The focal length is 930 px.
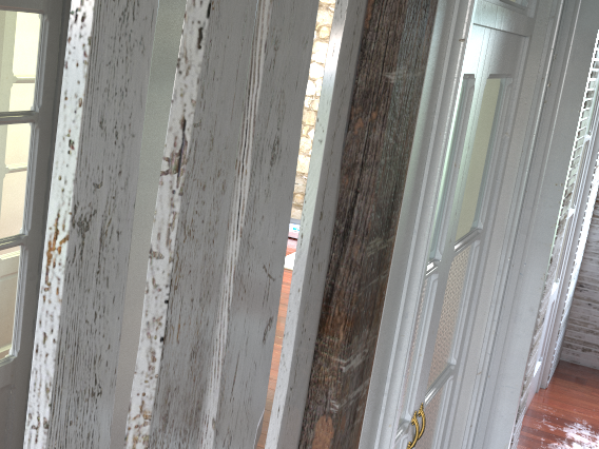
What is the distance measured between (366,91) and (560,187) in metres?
1.64

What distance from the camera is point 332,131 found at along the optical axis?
4.32ft

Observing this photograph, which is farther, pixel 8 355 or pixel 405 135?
pixel 8 355

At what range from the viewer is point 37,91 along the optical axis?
3.11 meters

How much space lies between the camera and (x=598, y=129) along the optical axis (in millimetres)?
5763

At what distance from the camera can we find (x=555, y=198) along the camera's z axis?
2.90 m

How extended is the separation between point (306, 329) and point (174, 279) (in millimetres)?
480

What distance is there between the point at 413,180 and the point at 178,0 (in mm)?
2280

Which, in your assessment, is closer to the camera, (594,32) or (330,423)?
(330,423)

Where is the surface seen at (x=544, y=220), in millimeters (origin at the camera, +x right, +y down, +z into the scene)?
(739, -12, 2922)

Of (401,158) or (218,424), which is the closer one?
(218,424)

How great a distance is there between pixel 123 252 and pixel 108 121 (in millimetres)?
133

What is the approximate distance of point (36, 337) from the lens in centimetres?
77

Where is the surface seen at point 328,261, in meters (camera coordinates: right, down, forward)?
(0.04, 0.06, 1.43)

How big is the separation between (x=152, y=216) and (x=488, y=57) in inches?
76.0

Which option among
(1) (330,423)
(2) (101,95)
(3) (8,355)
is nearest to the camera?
(2) (101,95)

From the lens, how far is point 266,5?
3.38 ft

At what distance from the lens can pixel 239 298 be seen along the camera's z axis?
1.13 meters

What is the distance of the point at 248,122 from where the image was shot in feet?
3.46

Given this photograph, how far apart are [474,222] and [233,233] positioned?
1.67 metres

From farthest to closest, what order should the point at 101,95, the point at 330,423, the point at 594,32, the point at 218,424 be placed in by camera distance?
the point at 594,32 → the point at 330,423 → the point at 218,424 → the point at 101,95

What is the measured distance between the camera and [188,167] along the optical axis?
36.4 inches

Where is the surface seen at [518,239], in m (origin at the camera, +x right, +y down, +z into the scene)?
(0.67, 0.05, 2.94)
